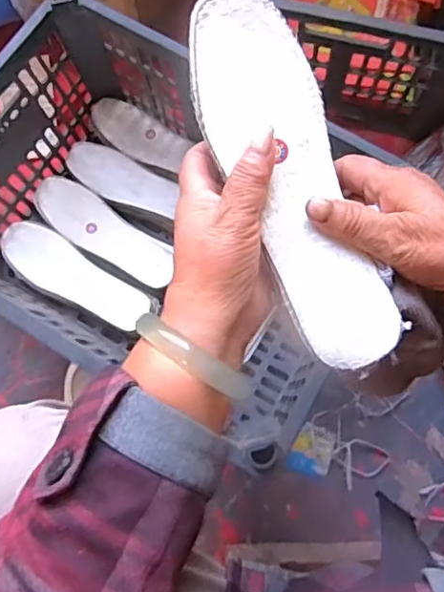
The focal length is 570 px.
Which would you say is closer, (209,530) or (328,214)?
(328,214)

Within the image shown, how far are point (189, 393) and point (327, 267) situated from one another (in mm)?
106

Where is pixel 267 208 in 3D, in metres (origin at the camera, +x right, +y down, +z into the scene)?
(0.027, -0.053, 0.338)

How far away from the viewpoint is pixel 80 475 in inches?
12.15

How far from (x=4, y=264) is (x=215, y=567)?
1.788ft

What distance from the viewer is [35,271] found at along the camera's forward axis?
83.4cm

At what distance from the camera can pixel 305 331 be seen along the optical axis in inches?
13.18

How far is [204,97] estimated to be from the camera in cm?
33.5

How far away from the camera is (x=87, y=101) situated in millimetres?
839

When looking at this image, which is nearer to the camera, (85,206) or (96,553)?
(96,553)

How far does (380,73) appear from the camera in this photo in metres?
0.75

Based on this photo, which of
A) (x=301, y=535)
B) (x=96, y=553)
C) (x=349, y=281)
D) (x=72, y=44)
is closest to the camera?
(x=96, y=553)

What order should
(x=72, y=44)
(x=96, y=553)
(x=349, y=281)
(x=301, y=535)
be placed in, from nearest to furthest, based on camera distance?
(x=96, y=553) → (x=349, y=281) → (x=72, y=44) → (x=301, y=535)

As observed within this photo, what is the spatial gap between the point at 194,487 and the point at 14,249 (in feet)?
1.99

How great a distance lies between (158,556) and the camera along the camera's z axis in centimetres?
31.6

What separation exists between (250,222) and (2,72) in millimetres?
494

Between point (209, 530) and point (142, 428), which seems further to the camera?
point (209, 530)

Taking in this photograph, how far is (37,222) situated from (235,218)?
59.8cm

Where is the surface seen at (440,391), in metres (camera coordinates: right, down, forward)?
(0.307, 0.129, 0.817)

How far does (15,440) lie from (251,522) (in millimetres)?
514

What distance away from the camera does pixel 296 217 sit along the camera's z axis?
0.34m

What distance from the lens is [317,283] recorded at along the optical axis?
1.109 feet

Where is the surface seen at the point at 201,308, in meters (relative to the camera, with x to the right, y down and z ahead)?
(-0.010, 0.005, 0.318)
